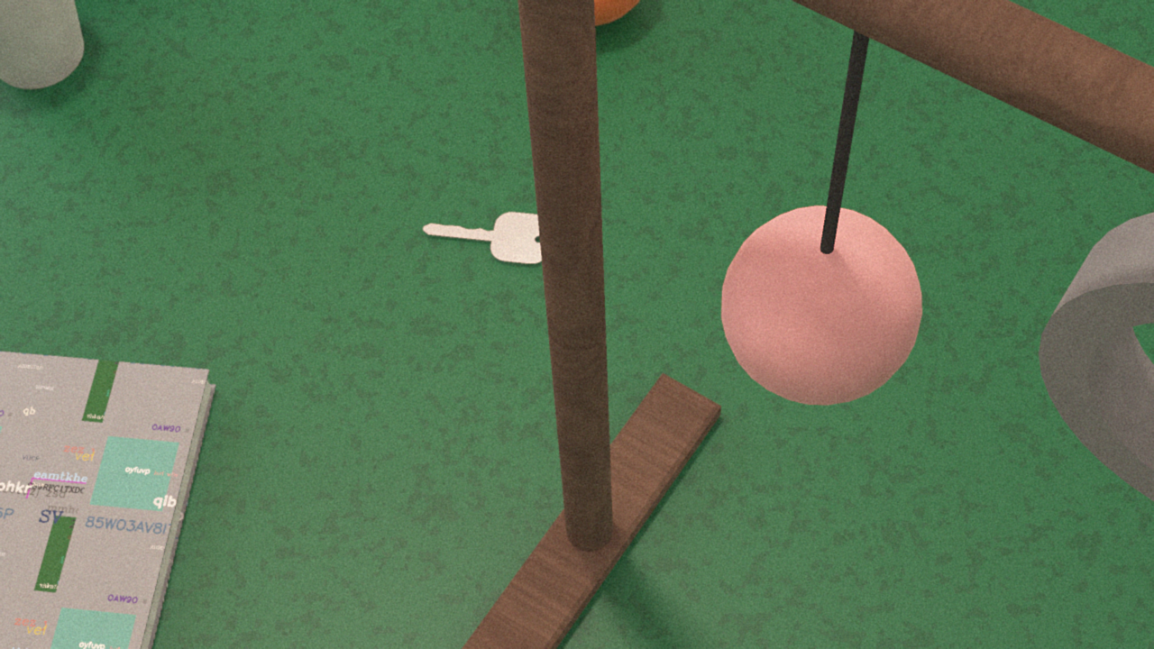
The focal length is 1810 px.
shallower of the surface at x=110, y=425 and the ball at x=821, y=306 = The ball at x=821, y=306
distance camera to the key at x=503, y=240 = 83.7cm
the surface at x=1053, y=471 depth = 77.3cm
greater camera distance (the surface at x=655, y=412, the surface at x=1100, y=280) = The surface at x=655, y=412
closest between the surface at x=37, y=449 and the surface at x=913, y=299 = The surface at x=913, y=299
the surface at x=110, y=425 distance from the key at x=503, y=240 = 19.4cm
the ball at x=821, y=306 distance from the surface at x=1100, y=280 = 7.7cm
